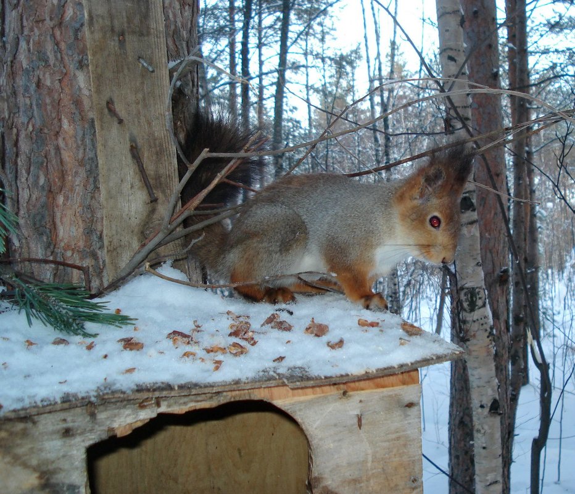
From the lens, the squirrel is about 0.616 metres away.
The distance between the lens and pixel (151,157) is 0.558 metres.
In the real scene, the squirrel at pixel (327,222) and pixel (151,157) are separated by 0.145 metres, point to point.
